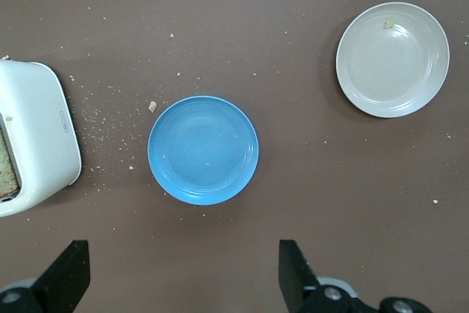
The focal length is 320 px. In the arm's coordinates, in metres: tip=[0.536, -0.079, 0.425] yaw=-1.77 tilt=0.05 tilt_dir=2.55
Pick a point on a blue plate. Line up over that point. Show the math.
Blue plate: at (204, 142)
Spot straight below the gripper: (205, 127)
Error right in the image: about -0.003 m
Error up in the image: about -0.029 m
Image right, in the arm's axes = (cos(yaw), sin(yaw)) = (cos(-1.77), sin(-1.77)) = (-0.198, -0.980)
Image up, in the arm's axes = (-sin(yaw), cos(yaw)) = (0.980, -0.198)
Move = error right * image right + error up * image up = -0.003 * (-0.198, -0.980) + (-0.029) * (0.980, -0.198) = (-0.028, 0.009) m
Goal = tip + move = (0.536, -0.079) + (-0.028, 0.009) = (0.508, -0.070) m
Distance to move = sqrt((-0.028)^2 + 0.009^2) = 0.029 m
Lined up before the move (within 0.02 m)? 0.029 >= 0.02, so no
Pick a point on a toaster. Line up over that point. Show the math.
Toaster: at (22, 91)
Spot straight below the gripper: (205, 127)
Error right in the image: about -0.254 m
Error up in the image: about 0.074 m
Image right, in the arm's axes = (cos(yaw), sin(yaw)) = (cos(-1.77), sin(-1.77)) = (-0.198, -0.980)
Image up, in the arm's axes = (-sin(yaw), cos(yaw)) = (0.980, -0.198)
Move = error right * image right + error up * image up = -0.254 * (-0.198, -0.980) + 0.074 * (0.980, -0.198) = (0.123, 0.234) m
Goal = tip + move = (0.536, -0.079) + (0.123, 0.234) = (0.659, 0.155) m
Distance to move = sqrt(0.123^2 + 0.234^2) = 0.264 m
Lined up before the move (within 0.02 m)? 0.264 >= 0.02, so no
